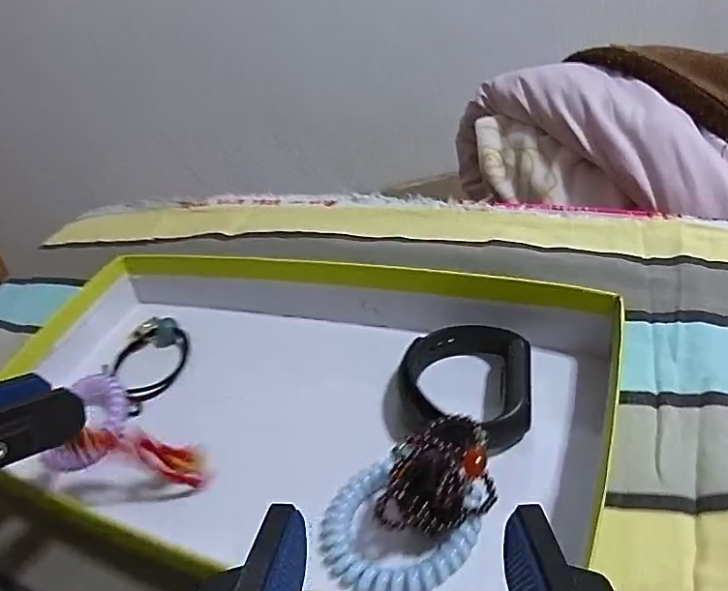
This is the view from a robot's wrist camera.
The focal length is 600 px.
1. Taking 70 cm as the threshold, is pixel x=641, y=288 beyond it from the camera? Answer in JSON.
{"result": false}
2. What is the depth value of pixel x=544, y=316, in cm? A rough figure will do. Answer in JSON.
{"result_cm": 25}
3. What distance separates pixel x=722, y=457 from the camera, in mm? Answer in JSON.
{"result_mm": 190}
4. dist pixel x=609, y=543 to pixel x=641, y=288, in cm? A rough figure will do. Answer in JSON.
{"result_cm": 15}
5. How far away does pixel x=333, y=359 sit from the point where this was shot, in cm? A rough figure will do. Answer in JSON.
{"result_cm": 28}
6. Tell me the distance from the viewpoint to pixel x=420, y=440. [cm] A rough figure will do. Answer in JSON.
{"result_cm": 20}
